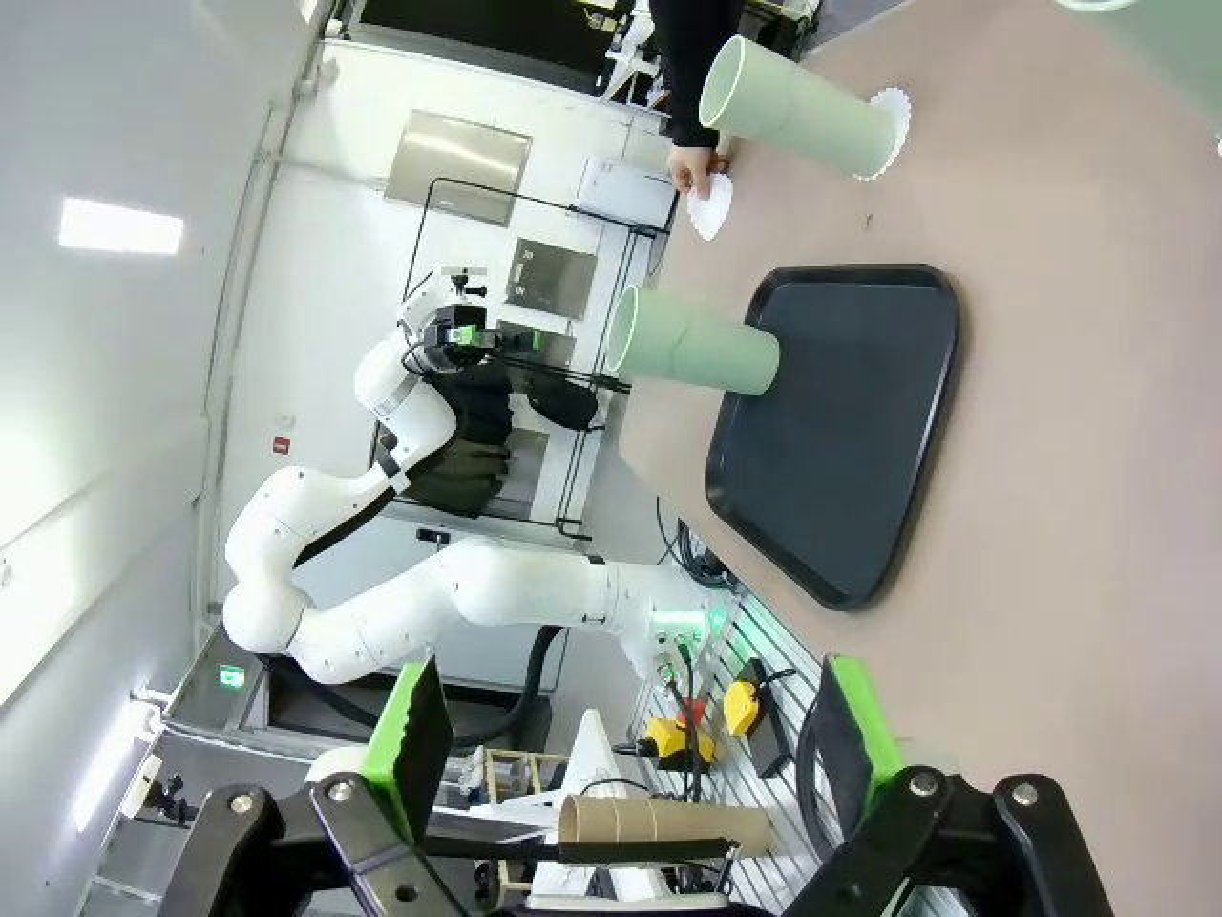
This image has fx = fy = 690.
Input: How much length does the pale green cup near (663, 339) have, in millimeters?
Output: About 168 millimeters
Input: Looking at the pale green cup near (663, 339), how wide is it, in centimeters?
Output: About 6.9 centimeters
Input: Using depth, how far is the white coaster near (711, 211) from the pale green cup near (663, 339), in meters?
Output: About 0.407 meters
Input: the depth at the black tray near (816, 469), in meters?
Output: About 0.576 meters
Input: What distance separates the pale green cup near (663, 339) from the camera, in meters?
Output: About 0.622 meters
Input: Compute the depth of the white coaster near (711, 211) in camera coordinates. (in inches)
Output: About 36.5 inches
